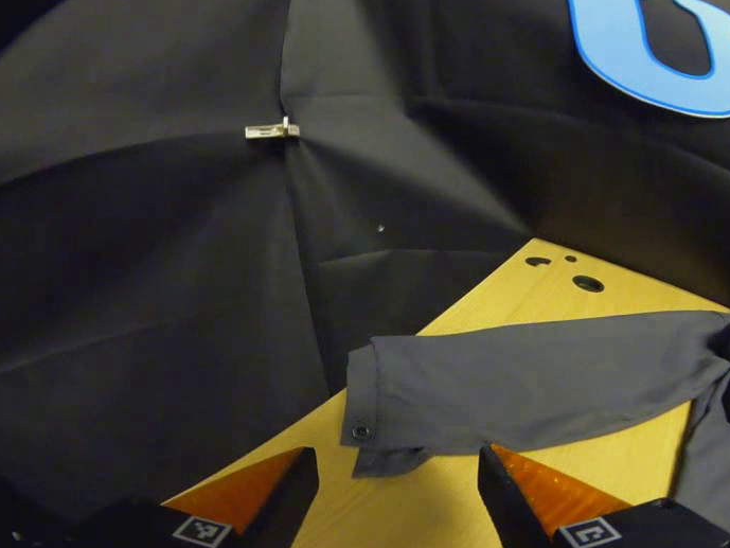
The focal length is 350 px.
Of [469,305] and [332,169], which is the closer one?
[469,305]

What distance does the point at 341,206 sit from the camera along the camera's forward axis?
2.095ft

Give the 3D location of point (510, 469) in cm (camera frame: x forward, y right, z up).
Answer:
(10.8, 5.8, -9.0)

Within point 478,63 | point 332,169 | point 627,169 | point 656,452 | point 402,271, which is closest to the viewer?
point 656,452

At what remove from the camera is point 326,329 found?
2.242ft

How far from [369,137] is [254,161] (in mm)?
217

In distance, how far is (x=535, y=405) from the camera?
0.251 meters

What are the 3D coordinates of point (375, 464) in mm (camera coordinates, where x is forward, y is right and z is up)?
(209, 4, -155)

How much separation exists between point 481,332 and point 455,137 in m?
0.450

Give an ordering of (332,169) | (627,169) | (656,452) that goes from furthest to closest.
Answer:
(332,169)
(627,169)
(656,452)

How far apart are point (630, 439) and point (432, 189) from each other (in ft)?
1.894

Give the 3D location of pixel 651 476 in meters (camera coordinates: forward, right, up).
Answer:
(0.151, 0.230, -0.183)

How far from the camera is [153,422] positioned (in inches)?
19.19

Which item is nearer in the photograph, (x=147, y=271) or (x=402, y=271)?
(x=147, y=271)

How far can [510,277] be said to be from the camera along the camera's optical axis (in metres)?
0.515

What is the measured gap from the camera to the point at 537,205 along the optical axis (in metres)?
0.587

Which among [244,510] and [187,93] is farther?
[187,93]

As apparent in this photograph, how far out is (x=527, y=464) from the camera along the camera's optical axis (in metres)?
0.108

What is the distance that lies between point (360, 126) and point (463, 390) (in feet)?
1.792

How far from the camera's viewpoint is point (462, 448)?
21.6 cm

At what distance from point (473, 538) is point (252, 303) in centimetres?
53.4

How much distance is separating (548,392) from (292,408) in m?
0.553

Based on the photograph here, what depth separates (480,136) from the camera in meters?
0.561
